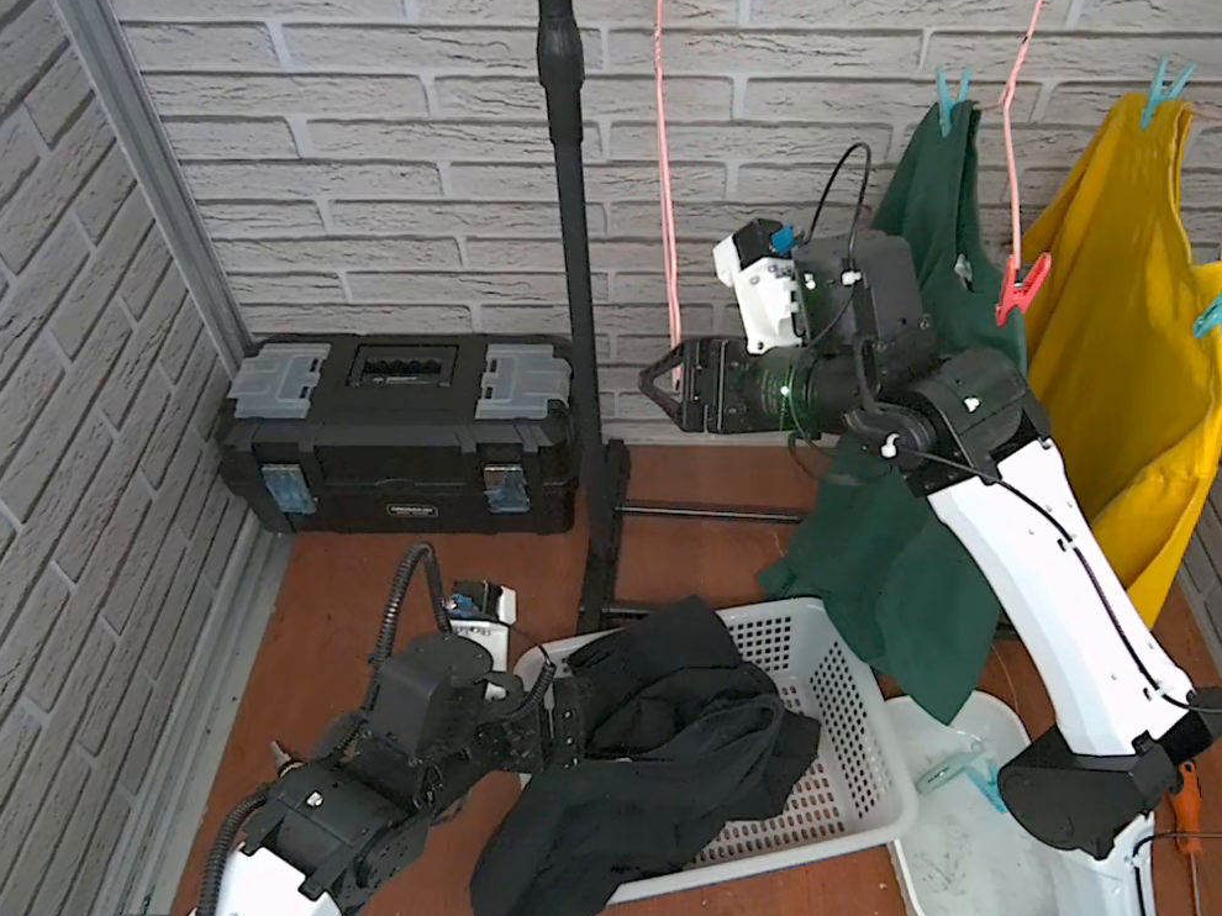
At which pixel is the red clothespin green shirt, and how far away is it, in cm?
(1021, 295), 57.0 cm
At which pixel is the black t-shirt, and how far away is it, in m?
(680, 738), 0.777 m
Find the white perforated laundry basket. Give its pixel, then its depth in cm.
(851, 786), 90.3 cm
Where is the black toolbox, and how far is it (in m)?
(333, 433), 1.006 m
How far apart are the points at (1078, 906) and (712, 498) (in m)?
0.69
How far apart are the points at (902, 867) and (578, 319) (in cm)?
57.7
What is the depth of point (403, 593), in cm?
55.4
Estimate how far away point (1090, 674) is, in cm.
50.0
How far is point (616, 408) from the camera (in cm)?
122.9
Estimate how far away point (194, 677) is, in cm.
105.5
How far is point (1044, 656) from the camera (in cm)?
52.3
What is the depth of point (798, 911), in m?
0.85
